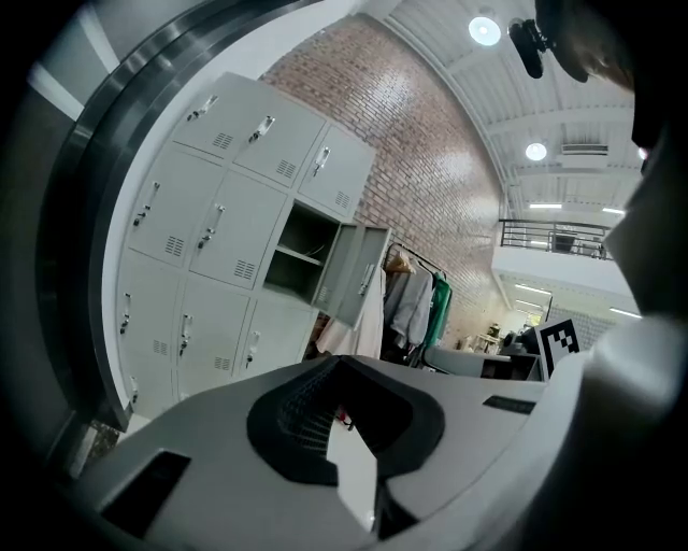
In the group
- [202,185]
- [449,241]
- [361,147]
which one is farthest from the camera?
[449,241]

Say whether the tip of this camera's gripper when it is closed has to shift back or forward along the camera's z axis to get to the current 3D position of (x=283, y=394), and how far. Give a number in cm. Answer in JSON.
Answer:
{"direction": "back", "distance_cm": 5.3}

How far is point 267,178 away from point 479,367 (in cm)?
78.7

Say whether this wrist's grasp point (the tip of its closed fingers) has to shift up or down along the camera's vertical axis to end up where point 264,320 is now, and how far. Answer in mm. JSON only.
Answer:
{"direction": "down", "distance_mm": 157}

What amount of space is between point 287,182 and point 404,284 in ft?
3.71

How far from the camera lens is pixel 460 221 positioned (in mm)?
2211

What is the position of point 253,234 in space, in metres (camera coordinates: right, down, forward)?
(-0.344, -0.147, 0.578)

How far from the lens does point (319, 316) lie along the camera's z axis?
49.18 inches

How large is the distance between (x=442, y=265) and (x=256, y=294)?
2.29m

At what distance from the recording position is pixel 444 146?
1.81 meters

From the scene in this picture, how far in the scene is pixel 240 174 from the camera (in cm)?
51.2

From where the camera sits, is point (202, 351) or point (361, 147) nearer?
point (202, 351)

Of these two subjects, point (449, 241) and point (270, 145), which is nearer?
point (270, 145)

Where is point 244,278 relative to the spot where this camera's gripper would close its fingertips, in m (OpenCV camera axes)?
(-0.391, -0.028, 0.476)

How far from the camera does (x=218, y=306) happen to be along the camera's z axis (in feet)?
1.79

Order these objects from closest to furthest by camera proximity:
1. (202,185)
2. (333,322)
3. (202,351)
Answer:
(202,185), (202,351), (333,322)

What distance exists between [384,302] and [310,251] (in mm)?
800

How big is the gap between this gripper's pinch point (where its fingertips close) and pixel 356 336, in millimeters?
973

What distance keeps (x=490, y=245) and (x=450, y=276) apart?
2.57 m

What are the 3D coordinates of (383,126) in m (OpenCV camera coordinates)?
(0.415, -1.443, 1.260)

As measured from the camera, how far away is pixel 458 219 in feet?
7.11

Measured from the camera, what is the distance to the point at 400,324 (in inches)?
46.46

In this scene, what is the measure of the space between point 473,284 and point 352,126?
142.63 inches

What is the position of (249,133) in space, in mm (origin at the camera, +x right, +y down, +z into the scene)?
(-374, -564, 489)

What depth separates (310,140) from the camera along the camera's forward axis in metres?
0.61

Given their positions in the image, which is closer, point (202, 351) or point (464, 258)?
point (202, 351)

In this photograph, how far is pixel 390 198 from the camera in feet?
4.65
